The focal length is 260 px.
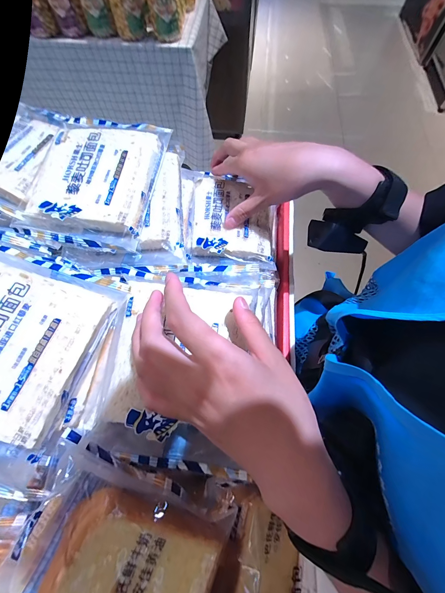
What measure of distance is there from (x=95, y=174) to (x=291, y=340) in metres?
0.282

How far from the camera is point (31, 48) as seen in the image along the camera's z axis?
1.103 metres

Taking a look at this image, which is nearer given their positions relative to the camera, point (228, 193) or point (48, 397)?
point (48, 397)

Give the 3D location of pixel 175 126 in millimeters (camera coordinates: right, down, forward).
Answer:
(-228, -827, 1258)

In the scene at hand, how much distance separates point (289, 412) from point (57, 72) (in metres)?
1.592

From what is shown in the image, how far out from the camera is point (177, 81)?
1.098m

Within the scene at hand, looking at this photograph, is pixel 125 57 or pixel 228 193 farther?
pixel 125 57

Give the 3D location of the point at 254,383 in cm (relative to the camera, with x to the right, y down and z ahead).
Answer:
(1.7, 4.7, 14.2)

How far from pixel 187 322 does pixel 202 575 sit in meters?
0.136

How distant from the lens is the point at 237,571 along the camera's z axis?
0.160m

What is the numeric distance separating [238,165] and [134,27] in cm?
121.5

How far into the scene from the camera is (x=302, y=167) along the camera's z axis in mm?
230

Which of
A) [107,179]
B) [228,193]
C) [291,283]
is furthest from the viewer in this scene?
[291,283]

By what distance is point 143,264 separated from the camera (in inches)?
9.36

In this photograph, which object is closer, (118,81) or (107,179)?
(107,179)

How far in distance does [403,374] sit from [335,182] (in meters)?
0.166

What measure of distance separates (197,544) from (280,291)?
27.2 cm

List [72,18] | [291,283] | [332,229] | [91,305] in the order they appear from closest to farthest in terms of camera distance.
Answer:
[91,305], [332,229], [291,283], [72,18]

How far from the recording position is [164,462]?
0.595 feet

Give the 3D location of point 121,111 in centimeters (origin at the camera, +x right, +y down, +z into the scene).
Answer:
(-47.5, -86.9, 121.5)

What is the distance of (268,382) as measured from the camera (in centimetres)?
14.6

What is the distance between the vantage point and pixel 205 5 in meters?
1.188

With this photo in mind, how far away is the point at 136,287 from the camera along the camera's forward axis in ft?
0.678
